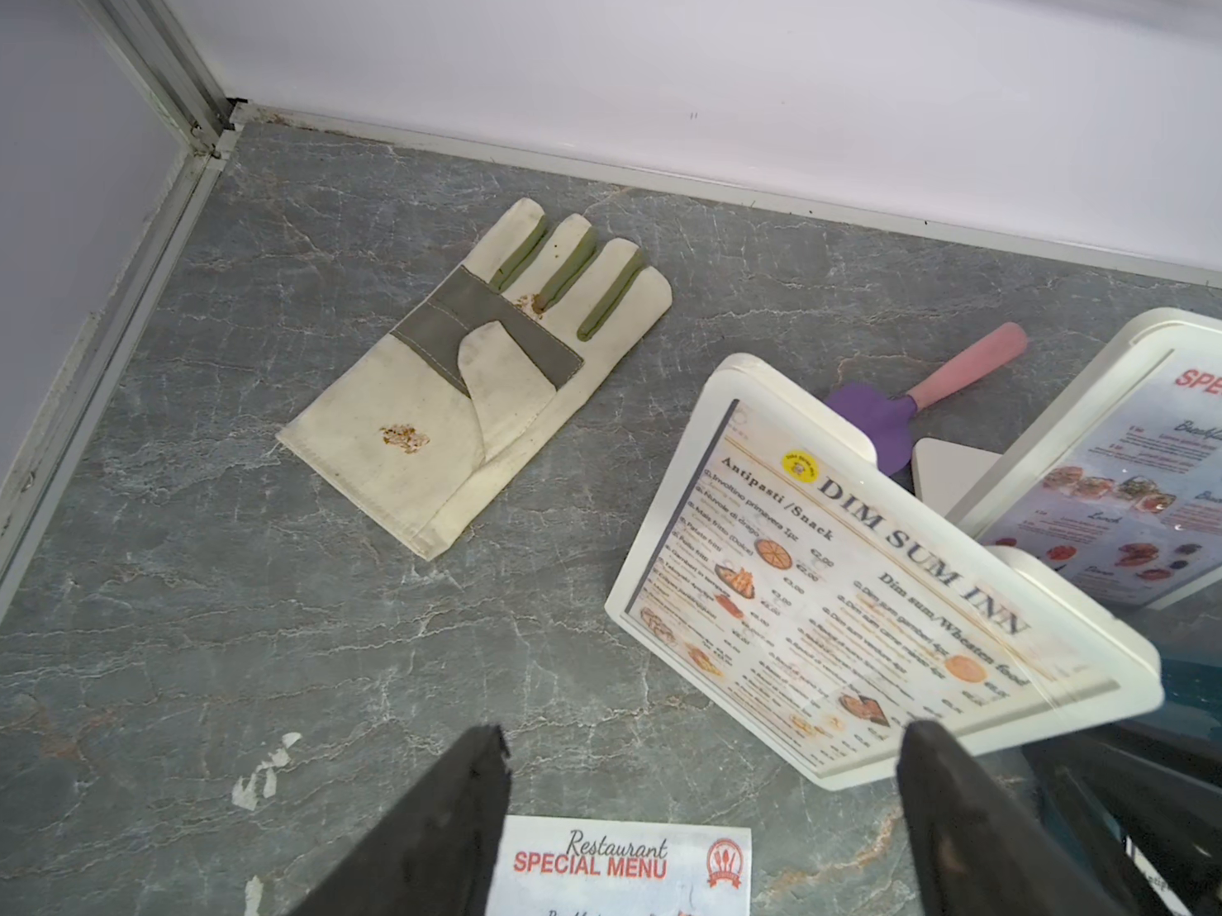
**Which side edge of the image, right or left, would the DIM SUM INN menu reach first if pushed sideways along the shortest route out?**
Right.

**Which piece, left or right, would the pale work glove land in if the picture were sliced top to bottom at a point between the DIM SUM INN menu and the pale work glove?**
Left.

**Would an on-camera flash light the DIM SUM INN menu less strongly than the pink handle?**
No.

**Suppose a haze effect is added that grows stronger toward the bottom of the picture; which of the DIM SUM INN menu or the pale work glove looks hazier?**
The DIM SUM INN menu.

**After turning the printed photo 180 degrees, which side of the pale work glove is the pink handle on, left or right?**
Left.

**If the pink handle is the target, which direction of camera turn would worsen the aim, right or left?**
Left.

